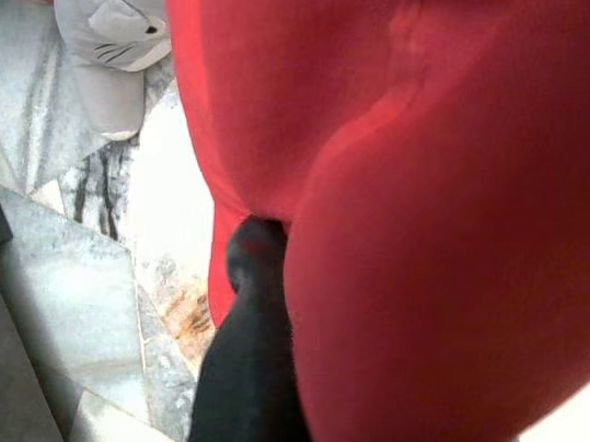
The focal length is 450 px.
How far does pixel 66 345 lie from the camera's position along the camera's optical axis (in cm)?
79.6

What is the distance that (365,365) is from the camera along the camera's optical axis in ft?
0.218

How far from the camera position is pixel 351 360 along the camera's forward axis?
0.067 metres

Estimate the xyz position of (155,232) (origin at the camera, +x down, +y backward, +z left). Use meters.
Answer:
(0.019, -0.737, 0.230)

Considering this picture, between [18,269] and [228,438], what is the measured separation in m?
0.910

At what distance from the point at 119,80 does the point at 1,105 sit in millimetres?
296

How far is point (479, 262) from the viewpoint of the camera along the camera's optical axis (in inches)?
2.52

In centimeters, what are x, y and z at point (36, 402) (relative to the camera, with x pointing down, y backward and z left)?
(28.9, -69.8, 41.2)

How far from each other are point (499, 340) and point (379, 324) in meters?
0.018

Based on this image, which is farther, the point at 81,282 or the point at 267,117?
the point at 81,282

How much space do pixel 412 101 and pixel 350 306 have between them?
0.102 feet

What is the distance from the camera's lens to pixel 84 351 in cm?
78.7

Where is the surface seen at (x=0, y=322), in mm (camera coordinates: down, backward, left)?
(161, -697, 468)

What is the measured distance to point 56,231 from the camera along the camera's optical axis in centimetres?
78.3

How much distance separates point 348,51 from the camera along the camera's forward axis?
0.195 ft

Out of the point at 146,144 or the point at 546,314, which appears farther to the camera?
the point at 146,144

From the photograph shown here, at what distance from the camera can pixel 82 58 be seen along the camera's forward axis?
0.616m

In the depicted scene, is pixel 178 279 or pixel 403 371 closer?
pixel 403 371

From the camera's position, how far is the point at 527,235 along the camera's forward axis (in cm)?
6.3

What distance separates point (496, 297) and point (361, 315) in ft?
0.064

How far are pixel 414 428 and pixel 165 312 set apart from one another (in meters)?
0.728
